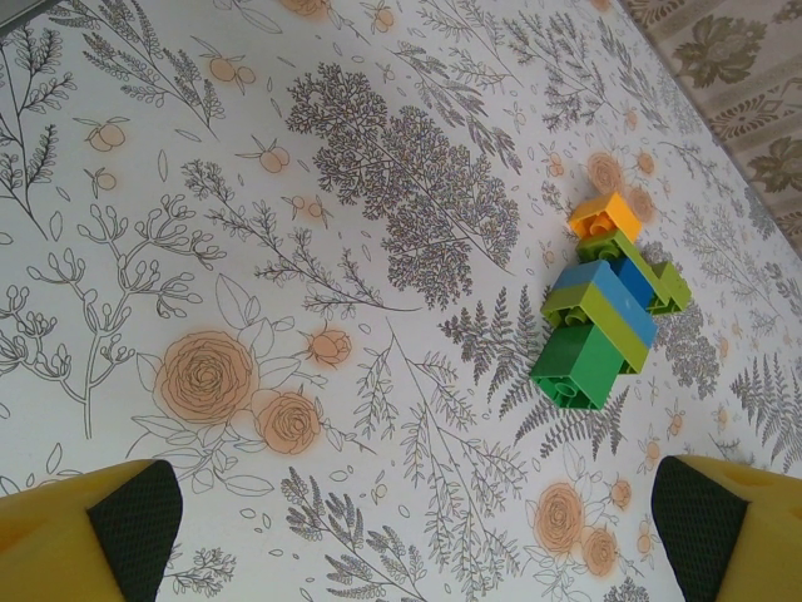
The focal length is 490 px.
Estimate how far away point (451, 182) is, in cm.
28.6
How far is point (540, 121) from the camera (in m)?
0.335
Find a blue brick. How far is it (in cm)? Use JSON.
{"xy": [597, 272], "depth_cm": 29.1}
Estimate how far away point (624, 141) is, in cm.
38.0
